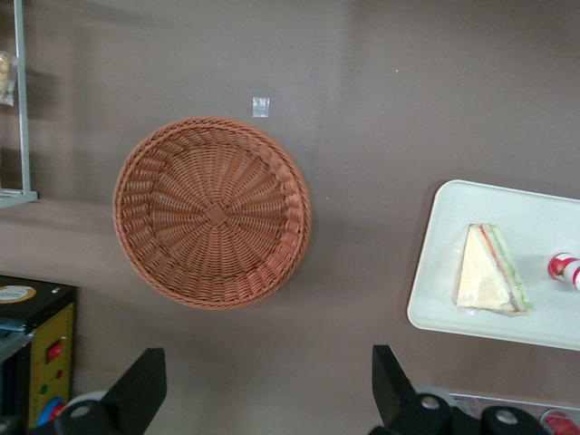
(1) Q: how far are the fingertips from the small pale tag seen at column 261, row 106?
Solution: Roughly 44.8 cm.
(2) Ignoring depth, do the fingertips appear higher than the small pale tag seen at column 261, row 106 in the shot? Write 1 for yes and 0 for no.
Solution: 0.
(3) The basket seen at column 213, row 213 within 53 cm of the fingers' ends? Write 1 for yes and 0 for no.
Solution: 1
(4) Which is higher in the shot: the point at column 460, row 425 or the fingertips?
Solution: The fingertips.
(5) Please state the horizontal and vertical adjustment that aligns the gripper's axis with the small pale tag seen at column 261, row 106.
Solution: 3.4 cm to the left and 16.7 cm up.
